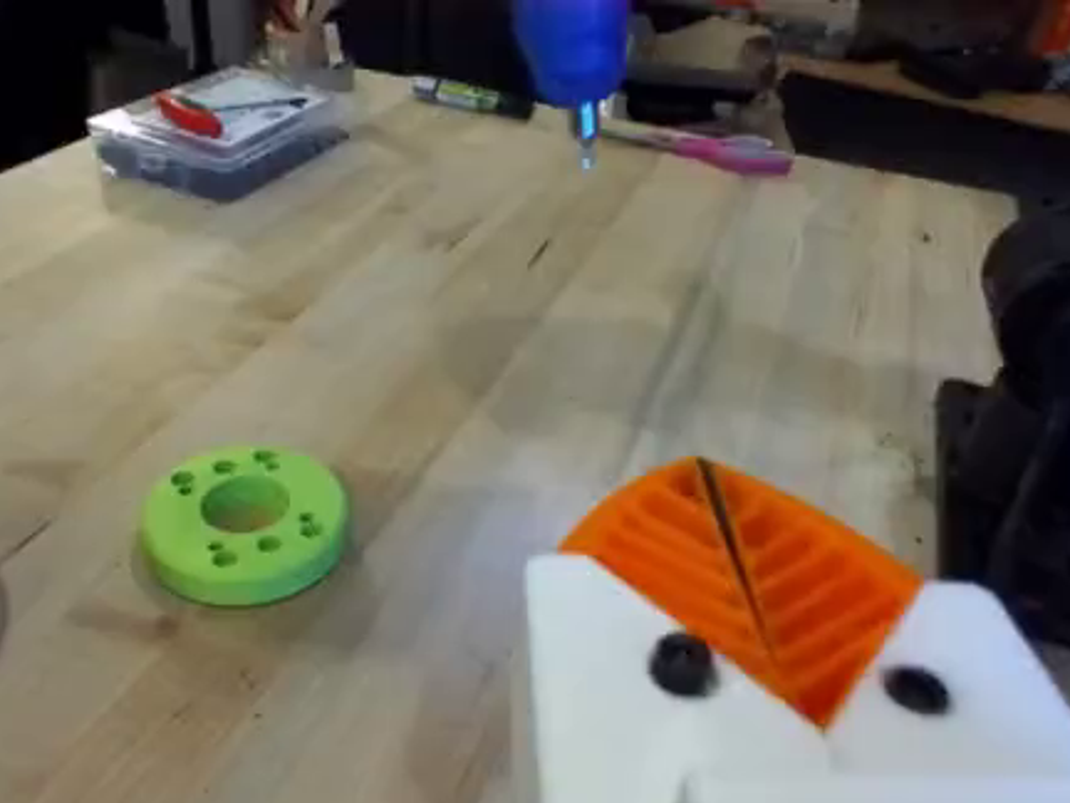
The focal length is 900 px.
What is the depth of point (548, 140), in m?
0.870
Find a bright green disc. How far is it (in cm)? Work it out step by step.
Pixel: (248, 509)
Edge pixels: (142, 525), (345, 525)
Size in the image = 345 − 142 = 203 px
Actual size ≈ 8.5 cm
Depth = focal length × actual size / size in the image = 900 × 8.5 / 203 = 37.7 cm
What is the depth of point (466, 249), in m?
0.665
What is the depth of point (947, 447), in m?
0.487
